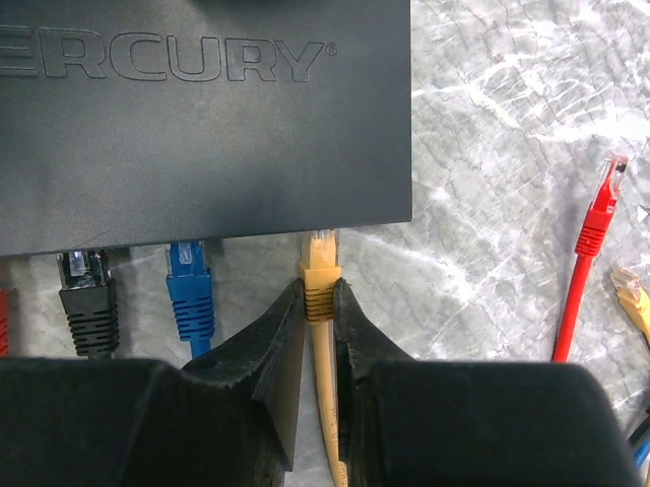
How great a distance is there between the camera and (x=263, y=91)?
0.383 ft

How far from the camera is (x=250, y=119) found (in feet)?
0.38

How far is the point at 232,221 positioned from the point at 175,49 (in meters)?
0.05

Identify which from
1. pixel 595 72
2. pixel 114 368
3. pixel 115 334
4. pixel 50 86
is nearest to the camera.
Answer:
pixel 114 368

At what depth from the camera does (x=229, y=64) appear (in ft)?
0.37

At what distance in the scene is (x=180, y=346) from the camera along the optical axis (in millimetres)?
143

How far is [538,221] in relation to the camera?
0.18 metres

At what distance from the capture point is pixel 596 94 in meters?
0.18

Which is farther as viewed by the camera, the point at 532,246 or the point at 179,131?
the point at 532,246

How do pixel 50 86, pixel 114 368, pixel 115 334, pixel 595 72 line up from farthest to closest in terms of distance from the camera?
pixel 595 72 > pixel 115 334 > pixel 50 86 > pixel 114 368

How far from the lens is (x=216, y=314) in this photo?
14.5 cm

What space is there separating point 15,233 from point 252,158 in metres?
0.06

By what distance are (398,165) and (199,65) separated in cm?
6.8

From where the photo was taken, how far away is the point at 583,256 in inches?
7.03

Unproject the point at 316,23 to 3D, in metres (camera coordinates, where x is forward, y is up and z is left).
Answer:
(0.120, 0.066, 0.005)

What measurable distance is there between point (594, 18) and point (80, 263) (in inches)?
8.85

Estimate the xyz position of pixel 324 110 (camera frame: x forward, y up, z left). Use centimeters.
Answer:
(12.4, 4.1, 0.3)

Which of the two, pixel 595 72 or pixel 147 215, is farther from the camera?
pixel 595 72

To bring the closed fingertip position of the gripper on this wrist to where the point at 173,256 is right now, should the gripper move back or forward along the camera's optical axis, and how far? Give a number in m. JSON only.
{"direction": "back", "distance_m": 0.022}

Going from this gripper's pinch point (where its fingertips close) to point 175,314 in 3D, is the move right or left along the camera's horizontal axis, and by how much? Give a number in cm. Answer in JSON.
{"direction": "left", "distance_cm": 4.6}

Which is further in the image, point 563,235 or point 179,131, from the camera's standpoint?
point 563,235

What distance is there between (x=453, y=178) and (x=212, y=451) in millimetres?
143

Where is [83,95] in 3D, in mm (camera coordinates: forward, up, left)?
(103, 38, 65)

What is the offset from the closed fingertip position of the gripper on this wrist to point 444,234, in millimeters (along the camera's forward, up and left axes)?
(20, 21, -53)

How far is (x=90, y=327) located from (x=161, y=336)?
0.03m

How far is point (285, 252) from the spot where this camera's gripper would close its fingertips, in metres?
0.02

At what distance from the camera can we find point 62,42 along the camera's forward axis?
10.1cm
